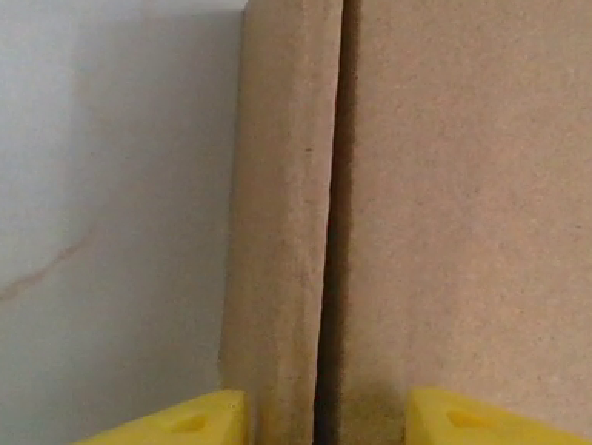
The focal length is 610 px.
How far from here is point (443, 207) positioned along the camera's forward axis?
91mm

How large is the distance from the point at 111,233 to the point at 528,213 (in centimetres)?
7.6

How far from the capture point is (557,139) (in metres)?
0.097

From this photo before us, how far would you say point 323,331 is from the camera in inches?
3.46

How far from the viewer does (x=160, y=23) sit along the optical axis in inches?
4.82

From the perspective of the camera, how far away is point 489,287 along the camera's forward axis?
95mm

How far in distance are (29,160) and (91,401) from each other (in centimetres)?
4.6

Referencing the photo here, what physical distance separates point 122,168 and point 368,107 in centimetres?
5.5

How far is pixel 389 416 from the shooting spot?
91 millimetres

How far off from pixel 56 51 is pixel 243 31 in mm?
40

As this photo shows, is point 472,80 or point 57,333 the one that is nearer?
point 472,80

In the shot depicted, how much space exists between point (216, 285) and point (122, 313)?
22 millimetres

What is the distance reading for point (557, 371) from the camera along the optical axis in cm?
10.1

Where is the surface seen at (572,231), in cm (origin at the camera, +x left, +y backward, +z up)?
(-4.6, -9.9, -0.2)

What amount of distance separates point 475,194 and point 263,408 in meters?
0.045

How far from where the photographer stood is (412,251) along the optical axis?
9.0 cm

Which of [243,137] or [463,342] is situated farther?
[243,137]

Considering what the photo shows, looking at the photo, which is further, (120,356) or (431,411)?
(120,356)

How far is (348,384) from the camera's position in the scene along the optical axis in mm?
88

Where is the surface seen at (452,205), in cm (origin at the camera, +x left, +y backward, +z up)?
(-2.4, -9.2, 0.3)

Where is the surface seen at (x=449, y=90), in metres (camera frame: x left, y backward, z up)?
(-0.023, -0.090, 0.020)
